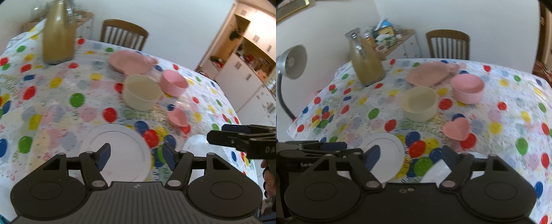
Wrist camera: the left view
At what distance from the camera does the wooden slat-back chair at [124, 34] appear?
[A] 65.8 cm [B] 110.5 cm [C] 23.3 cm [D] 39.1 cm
B
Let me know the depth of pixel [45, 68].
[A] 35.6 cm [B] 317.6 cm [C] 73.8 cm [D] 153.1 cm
A
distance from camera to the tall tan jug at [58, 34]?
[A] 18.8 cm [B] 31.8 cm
B
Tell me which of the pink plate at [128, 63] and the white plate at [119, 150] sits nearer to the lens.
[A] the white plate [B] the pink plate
A
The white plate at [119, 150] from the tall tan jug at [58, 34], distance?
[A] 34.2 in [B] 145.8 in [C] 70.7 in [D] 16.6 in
D
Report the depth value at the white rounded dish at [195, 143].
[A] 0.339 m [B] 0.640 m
A
